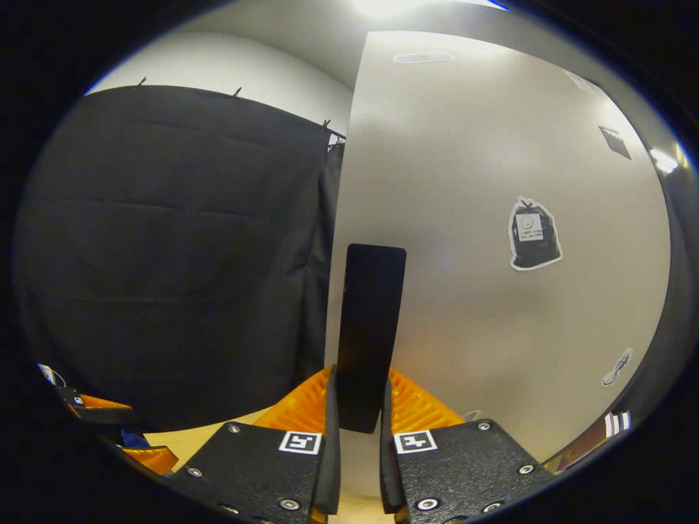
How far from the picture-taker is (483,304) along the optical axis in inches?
5.43

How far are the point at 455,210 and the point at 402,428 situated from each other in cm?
15.6

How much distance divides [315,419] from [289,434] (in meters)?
0.019

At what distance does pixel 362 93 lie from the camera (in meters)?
0.200

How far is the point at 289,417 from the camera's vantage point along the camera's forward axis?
7.8cm

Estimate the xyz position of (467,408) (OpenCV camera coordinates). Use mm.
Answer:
(95, 134, 132)

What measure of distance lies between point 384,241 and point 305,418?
147 mm

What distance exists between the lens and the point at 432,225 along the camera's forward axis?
0.526 ft

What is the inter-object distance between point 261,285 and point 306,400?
91.3cm

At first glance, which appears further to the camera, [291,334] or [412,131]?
[291,334]

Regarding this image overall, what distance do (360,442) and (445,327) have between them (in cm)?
14.3

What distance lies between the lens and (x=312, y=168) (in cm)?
116.5

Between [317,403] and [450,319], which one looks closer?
[317,403]

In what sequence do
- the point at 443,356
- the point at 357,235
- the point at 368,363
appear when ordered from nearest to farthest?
the point at 368,363 → the point at 443,356 → the point at 357,235

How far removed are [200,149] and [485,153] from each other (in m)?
1.007

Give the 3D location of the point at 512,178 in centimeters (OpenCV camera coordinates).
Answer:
(11.6, -7.0, 12.6)

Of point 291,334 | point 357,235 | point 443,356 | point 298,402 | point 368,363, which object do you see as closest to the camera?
point 298,402

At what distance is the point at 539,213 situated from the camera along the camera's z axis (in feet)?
0.379

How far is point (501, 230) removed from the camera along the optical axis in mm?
133

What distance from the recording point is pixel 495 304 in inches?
5.24

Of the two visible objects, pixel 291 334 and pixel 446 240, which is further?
pixel 291 334

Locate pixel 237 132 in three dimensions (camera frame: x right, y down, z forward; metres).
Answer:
(-0.517, -0.672, 0.808)

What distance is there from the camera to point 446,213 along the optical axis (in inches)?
6.10
